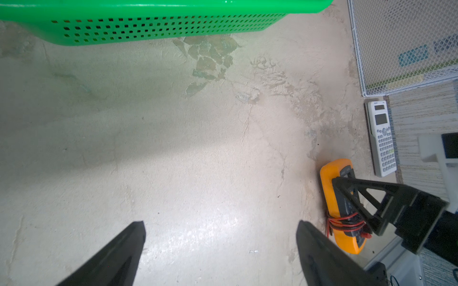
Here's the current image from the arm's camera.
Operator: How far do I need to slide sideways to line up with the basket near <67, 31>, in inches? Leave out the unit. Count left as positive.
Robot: 5.0
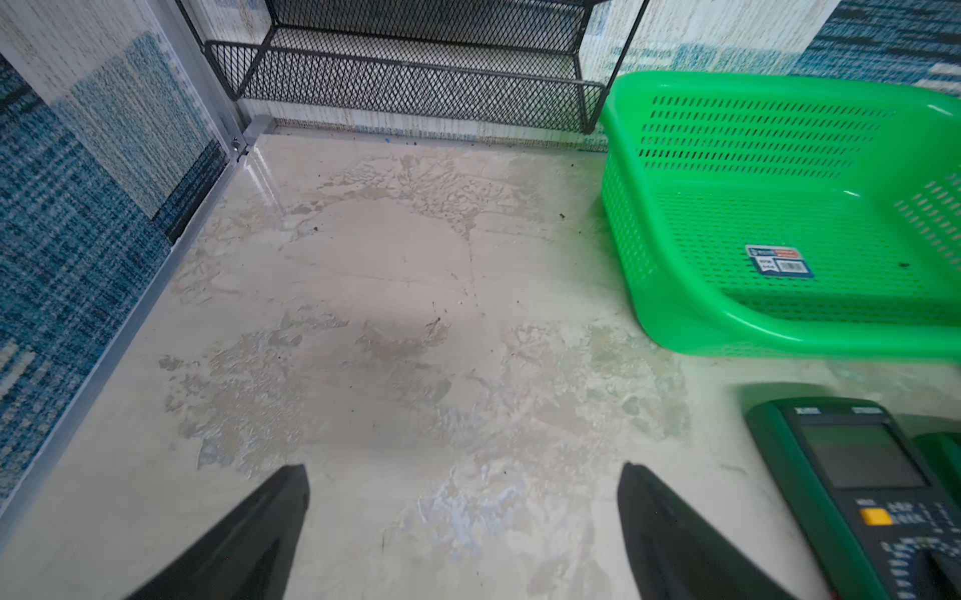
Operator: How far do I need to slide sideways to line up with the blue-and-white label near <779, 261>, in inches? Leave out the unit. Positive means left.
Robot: -11.7
